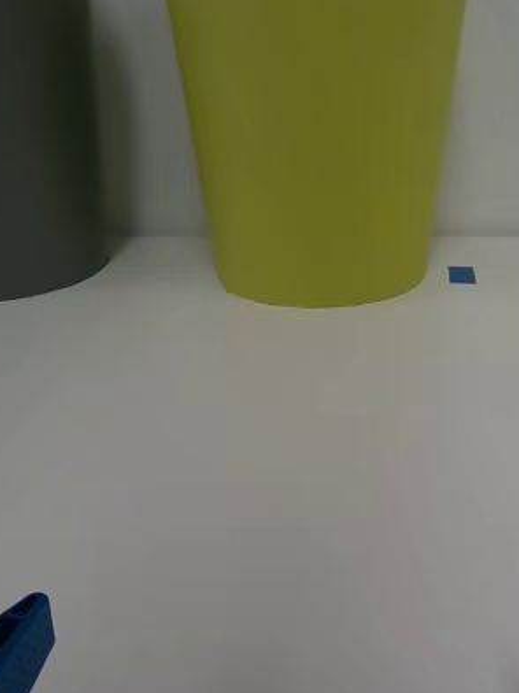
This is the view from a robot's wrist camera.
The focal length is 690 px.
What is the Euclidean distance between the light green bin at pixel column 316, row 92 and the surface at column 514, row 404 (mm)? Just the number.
208

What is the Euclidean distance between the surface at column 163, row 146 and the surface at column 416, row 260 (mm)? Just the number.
260

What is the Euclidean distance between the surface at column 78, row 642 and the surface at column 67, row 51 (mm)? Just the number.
407

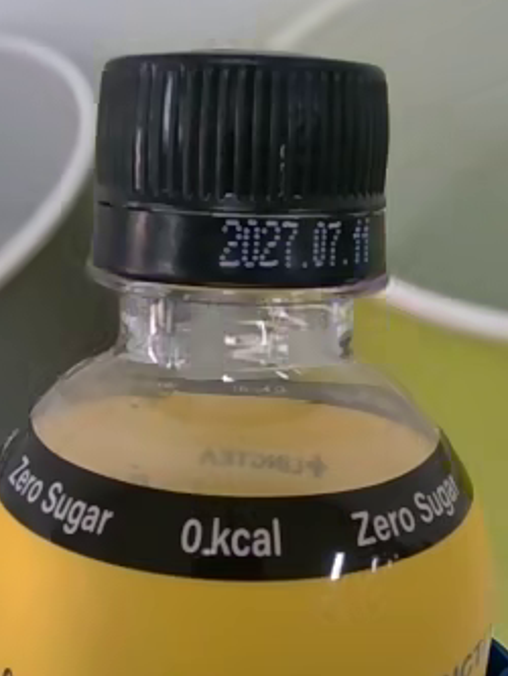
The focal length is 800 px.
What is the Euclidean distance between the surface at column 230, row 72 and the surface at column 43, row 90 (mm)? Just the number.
234

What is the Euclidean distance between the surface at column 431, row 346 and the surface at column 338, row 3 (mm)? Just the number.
173

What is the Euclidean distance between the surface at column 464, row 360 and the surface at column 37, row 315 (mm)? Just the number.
126

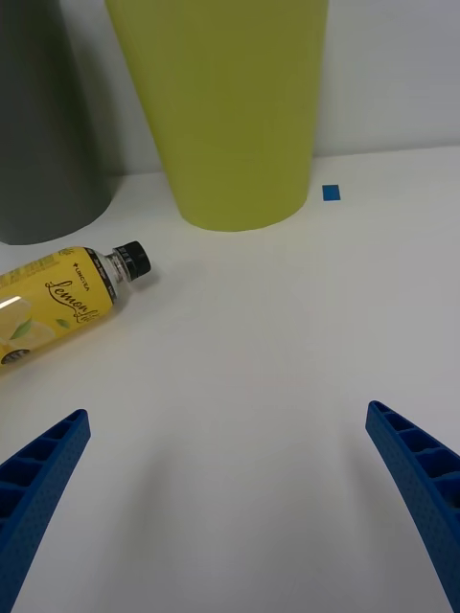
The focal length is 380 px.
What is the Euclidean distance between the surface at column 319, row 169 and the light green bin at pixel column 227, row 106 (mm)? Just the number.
214

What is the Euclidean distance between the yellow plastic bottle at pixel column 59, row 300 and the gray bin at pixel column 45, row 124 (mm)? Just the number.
214

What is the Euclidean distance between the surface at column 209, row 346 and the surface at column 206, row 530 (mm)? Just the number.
128

